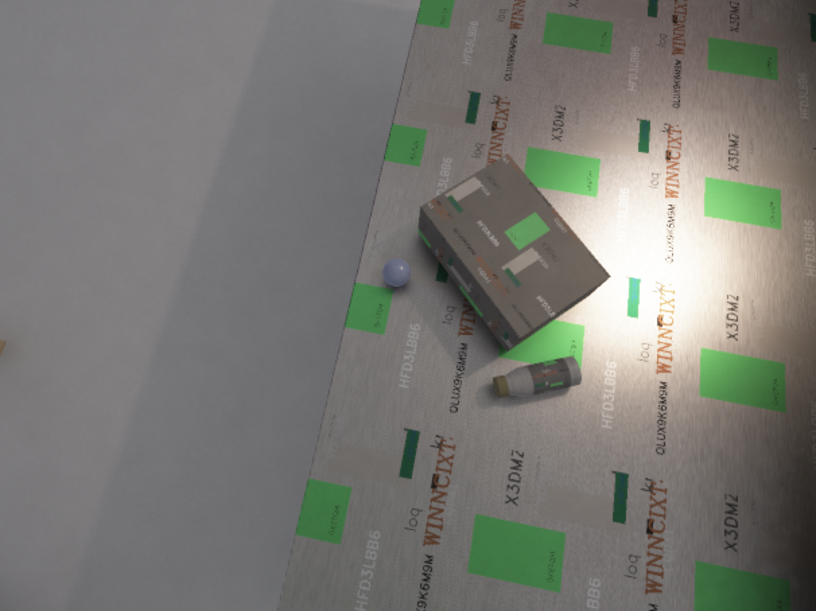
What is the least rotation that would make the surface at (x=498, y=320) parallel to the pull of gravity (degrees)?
1

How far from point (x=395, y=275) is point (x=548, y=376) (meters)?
0.259

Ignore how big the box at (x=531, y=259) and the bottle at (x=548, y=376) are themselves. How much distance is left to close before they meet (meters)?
0.028

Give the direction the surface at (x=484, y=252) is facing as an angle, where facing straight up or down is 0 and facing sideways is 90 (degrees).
0

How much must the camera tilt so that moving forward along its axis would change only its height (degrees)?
17

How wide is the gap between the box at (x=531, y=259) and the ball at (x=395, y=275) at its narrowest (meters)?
0.049

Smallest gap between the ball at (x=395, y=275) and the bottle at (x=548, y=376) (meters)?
0.188

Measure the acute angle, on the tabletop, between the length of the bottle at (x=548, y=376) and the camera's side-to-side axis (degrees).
13

